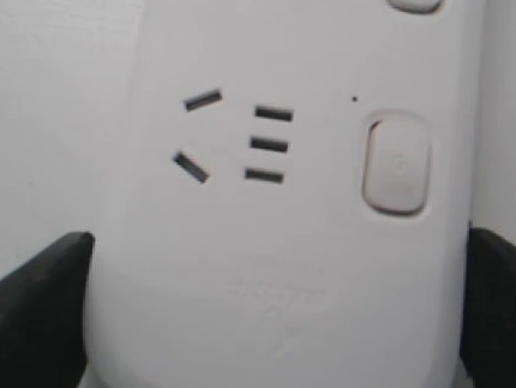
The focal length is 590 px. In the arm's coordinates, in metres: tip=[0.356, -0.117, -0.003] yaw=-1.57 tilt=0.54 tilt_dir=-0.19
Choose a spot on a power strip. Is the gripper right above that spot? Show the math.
Power strip: at (279, 272)
Spot straight below the gripper: (280, 297)
Error right in the picture ≈ -0.003 m
Error up in the picture ≈ 0.006 m
Picture right, in the arm's axes = (cos(yaw), sin(yaw)) = (cos(-1.57), sin(-1.57)) = (0.001, -1.000)
Picture up, in the arm's axes = (-sin(yaw), cos(yaw)) = (1.000, 0.001)
Move = error right * picture right + error up * picture up = -0.003 * (0.001, -1.000) + 0.006 * (1.000, 0.001) = (0.006, 0.003) m
Goal = tip + move = (0.356, -0.117) + (0.006, 0.003) = (0.362, -0.114) m
Length of the move = sqrt(0.006^2 + 0.003^2) = 0.007 m
Lined up (within 0.02 m)? 0.007 < 0.02, so yes
